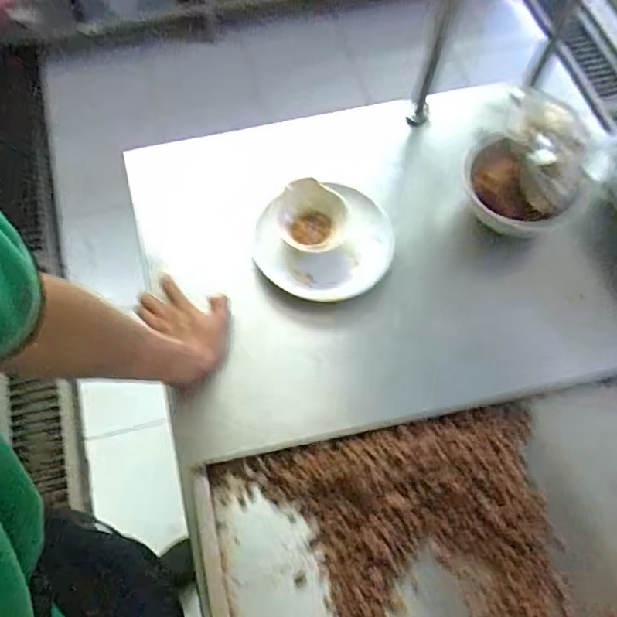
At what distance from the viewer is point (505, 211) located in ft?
2.594

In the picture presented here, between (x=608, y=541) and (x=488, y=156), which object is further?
(x=488, y=156)

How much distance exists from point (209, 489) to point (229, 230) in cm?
63.9

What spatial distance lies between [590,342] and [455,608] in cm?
39.3

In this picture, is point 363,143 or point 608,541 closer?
point 608,541

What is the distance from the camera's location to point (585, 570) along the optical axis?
60.3 centimetres

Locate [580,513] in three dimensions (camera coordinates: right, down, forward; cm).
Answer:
(33.3, 25.1, 63.8)

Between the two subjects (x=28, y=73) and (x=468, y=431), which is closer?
(x=468, y=431)

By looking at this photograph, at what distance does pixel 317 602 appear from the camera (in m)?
0.562

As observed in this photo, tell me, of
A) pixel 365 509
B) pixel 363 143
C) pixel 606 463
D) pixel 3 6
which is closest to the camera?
pixel 365 509

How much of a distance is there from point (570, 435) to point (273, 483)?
386 mm

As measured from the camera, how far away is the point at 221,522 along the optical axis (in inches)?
23.43

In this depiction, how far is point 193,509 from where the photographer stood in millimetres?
598

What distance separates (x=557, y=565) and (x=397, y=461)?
0.218m

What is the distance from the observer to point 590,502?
646 millimetres

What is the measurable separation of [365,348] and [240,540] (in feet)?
0.991

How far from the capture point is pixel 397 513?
595mm

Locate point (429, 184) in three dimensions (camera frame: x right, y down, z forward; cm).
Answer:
(18.8, -19.1, 85.8)

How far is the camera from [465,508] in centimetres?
60.5

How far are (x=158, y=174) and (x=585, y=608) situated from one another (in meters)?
0.919

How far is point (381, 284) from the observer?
75.3 centimetres

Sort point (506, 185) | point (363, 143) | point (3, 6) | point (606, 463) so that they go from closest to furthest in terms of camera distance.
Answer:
1. point (606, 463)
2. point (506, 185)
3. point (363, 143)
4. point (3, 6)

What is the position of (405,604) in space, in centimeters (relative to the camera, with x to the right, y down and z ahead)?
(11.0, 33.3, 56.6)
